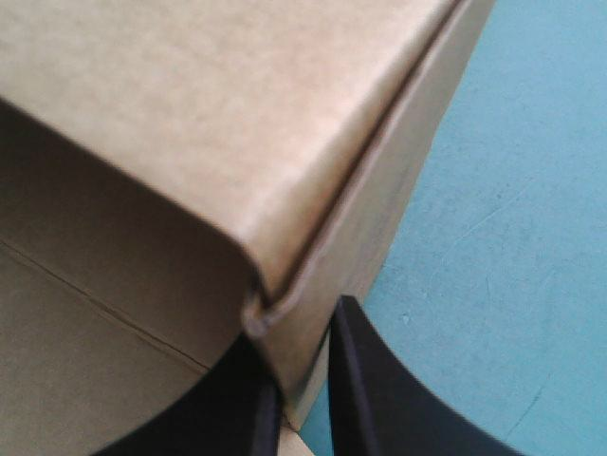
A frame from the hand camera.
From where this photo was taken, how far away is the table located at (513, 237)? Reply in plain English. Seen from the camera, the table located at (513, 237) lies at a depth of 258 mm.
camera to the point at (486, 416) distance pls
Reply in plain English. The distance from the camera to the point at (486, 416) is 217 mm.
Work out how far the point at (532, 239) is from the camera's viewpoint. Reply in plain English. The distance from the camera to the point at (532, 239) is 257 mm.
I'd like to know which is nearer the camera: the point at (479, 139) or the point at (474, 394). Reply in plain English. Checking the point at (479, 139) against the point at (474, 394), the one with less depth is the point at (474, 394).
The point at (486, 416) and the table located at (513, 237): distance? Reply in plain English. Taking depth into account, the point at (486, 416) and the table located at (513, 237) are 94 mm apart.
